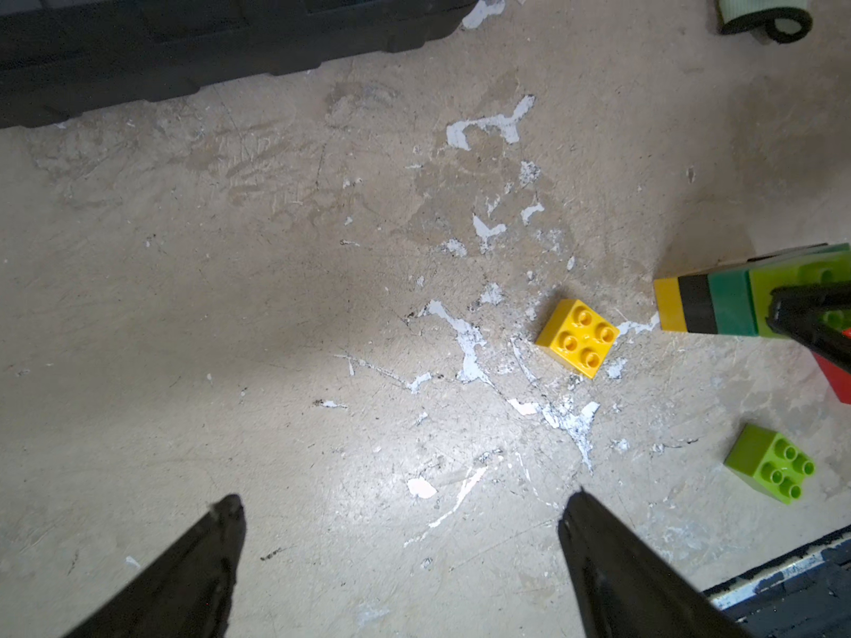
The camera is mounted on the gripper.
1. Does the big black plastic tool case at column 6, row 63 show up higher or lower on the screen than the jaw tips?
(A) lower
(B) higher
B
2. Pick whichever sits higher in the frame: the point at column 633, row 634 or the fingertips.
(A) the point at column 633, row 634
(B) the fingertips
B
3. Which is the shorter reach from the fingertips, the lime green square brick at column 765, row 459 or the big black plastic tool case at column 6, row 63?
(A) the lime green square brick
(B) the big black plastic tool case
B
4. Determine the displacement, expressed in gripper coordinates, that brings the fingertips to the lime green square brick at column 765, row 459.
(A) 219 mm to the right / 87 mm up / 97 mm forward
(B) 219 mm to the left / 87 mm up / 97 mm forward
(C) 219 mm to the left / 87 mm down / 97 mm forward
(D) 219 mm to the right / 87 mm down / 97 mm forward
D
